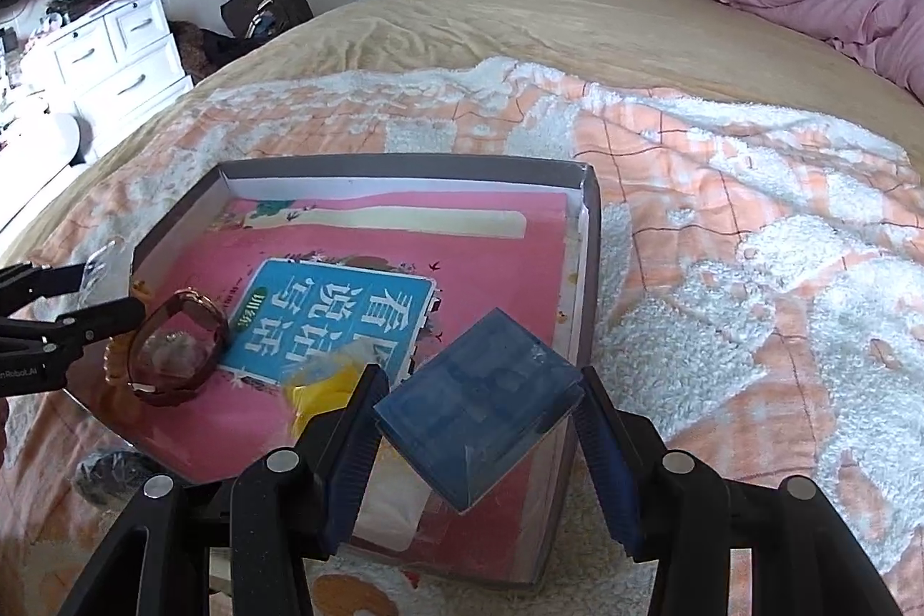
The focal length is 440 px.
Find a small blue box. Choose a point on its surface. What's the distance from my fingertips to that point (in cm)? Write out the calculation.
Where the fingertips would meet: pixel (484, 389), depth ≈ 12.9 cm
Small blue box: pixel (478, 406), depth ≈ 9.3 cm
Forward = object depth − fingertip depth = 9.3 − 12.9 = -3.6 cm
Right of the fingertips ≈ -0.2 cm
Down from the fingertips ≈ -0.6 cm
Straight-line distance = √(forward² + right² + down²) = √((-3.6)² + (-0.2)² + (-0.6)²) = 3.7 cm
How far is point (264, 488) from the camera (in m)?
0.06
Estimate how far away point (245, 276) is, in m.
0.26
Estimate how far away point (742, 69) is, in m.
0.53
